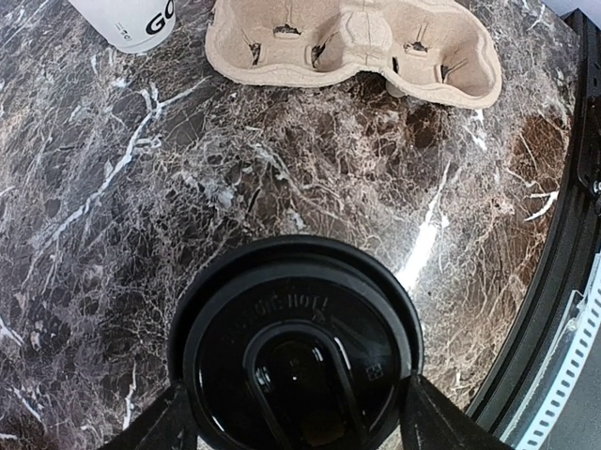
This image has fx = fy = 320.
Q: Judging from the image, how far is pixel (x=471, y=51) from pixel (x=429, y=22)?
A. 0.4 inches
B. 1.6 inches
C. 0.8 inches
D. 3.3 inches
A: B.
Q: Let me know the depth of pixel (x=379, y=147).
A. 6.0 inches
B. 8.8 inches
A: B.
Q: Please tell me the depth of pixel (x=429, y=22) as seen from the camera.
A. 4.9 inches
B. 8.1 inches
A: B.
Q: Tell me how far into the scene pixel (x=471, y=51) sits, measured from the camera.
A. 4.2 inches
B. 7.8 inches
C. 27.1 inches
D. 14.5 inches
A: B.
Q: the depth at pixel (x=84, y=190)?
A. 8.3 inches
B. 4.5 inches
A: A.
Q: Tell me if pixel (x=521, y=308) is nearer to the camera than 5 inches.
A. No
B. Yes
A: A.
